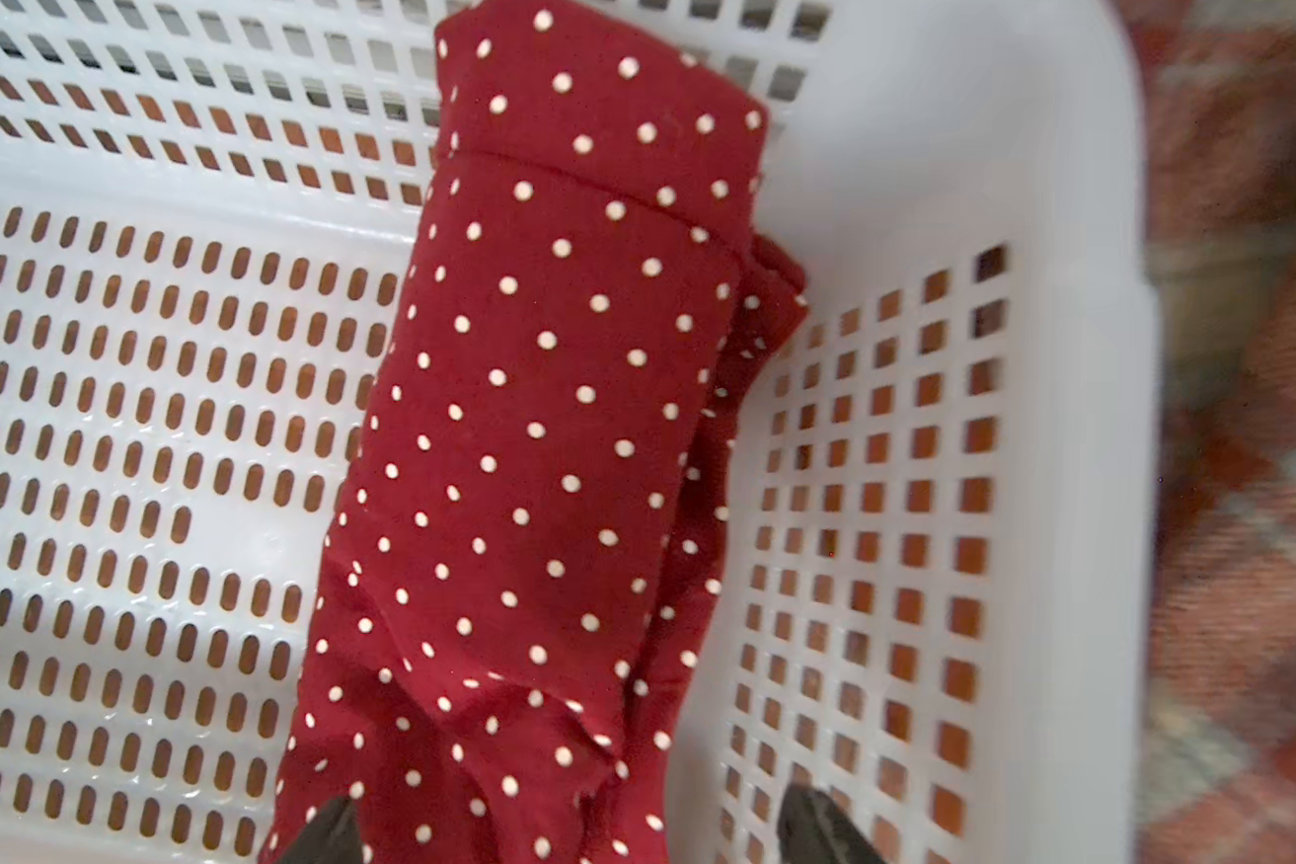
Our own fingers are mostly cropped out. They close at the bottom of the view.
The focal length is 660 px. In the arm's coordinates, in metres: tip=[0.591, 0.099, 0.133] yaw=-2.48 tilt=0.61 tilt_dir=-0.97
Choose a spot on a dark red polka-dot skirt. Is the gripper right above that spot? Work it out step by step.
Dark red polka-dot skirt: at (548, 451)
Where the gripper would land: (586, 750)
Offset right in the picture ≈ -0.009 m
Offset up in the picture ≈ 0.060 m
Picture right, in the arm's axes = (cos(yaw), sin(yaw)) = (cos(-2.48), sin(-2.48)) = (-0.789, -0.614)
Picture up, in the arm's axes = (-sin(yaw), cos(yaw)) = (0.614, -0.789)
Move = offset right × picture right + offset up × picture up = -0.009 × (-0.789, -0.614) + 0.060 × (0.614, -0.789) = (0.044, -0.042) m
New position = tip + move = (0.591, 0.099) + (0.044, -0.042) = (0.635, 0.057) m
Distance to move = √(0.044² + (-0.042)²) = 0.061 m
Lined up (within 0.02 m)? 0.061 ≥ 0.02, so no
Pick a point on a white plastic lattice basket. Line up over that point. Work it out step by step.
White plastic lattice basket: at (1095, 183)
Where the gripper would land: (586, 750)
Offset right in the picture ≈ 0.082 m
Offset up in the picture ≈ 0.095 m
Picture right, in the arm's axes = (cos(yaw), sin(yaw)) = (cos(-2.48), sin(-2.48)) = (-0.789, -0.614)
Picture up, in the arm's axes = (-sin(yaw), cos(yaw)) = (0.614, -0.789)
Move = offset right × picture right + offset up × picture up = 0.082 × (-0.789, -0.614) + 0.095 × (0.614, -0.789) = (-0.006, -0.125) m
New position = tip + move = (0.591, 0.099) + (-0.006, -0.125) = (0.585, -0.026) m
Distance to move = √((-0.006)² + (-0.125)²) = 0.125 m
Already lined up (within 0.02 m)? 0.125 ≥ 0.02, so no
